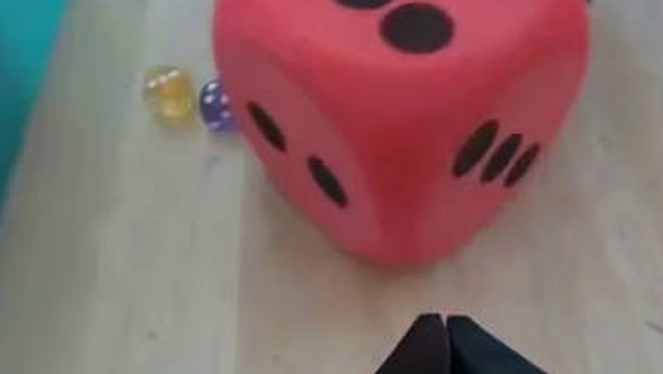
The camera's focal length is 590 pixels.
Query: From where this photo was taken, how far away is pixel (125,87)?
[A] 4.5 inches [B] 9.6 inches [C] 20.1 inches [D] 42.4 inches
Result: [B] 9.6 inches
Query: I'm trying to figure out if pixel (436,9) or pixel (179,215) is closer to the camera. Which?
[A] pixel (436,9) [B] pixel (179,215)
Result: [A] pixel (436,9)
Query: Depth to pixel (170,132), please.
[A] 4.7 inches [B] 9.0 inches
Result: [B] 9.0 inches
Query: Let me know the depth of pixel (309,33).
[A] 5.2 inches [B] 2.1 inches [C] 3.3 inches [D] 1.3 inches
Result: [A] 5.2 inches
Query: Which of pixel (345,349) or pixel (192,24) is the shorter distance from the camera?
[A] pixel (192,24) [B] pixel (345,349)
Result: [B] pixel (345,349)
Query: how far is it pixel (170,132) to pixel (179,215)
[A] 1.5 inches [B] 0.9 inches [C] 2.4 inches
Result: [A] 1.5 inches
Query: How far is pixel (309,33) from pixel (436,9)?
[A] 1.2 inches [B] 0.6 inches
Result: [A] 1.2 inches
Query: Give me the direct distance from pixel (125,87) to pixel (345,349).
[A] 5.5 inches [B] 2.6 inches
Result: [A] 5.5 inches
